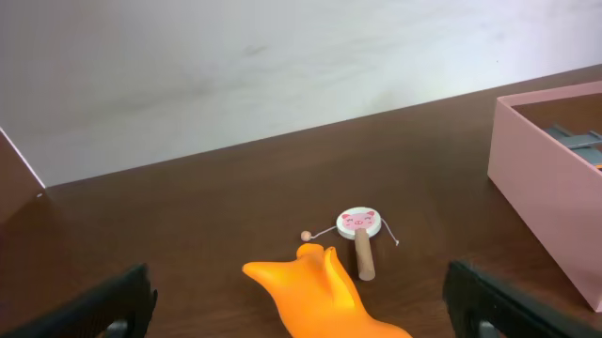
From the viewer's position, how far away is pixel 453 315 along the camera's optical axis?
0.297 feet

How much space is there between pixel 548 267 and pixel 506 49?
47.4cm

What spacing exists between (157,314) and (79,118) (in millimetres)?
485

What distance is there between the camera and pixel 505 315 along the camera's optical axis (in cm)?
6.8

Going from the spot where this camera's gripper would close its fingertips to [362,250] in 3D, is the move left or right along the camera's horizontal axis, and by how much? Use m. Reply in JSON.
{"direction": "right", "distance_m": 0.062}

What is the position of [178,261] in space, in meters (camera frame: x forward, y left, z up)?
(0.371, 0.151, -0.112)

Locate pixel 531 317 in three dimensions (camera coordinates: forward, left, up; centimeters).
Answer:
(6.1, -4.6, -3.0)

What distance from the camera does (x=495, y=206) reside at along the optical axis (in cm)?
33.4

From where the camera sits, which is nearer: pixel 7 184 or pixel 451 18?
pixel 451 18

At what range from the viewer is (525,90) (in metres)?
0.562

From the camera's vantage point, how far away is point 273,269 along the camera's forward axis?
0.243 metres

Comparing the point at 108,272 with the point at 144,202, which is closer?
the point at 108,272

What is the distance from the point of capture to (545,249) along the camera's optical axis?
0.901 ft

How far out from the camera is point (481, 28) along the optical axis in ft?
1.808

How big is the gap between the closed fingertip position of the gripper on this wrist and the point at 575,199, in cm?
25.5

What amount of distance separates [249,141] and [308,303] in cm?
46.6

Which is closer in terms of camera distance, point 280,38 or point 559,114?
point 559,114

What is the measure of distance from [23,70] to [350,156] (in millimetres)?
612

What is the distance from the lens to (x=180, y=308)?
30.8 centimetres

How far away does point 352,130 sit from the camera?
0.577 metres

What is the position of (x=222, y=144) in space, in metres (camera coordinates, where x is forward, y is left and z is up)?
(0.640, 0.167, 0.054)

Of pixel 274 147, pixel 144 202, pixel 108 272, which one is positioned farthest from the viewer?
pixel 274 147

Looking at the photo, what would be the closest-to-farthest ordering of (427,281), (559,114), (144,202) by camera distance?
(427,281) → (559,114) → (144,202)

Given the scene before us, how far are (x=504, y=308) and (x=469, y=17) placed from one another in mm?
618

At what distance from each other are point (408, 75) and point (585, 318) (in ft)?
1.538

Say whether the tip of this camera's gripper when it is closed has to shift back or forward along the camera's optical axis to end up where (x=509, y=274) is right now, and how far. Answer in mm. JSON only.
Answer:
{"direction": "forward", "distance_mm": 166}

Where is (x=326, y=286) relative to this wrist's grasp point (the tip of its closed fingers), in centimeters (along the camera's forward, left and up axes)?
(12.0, -1.8, -4.9)
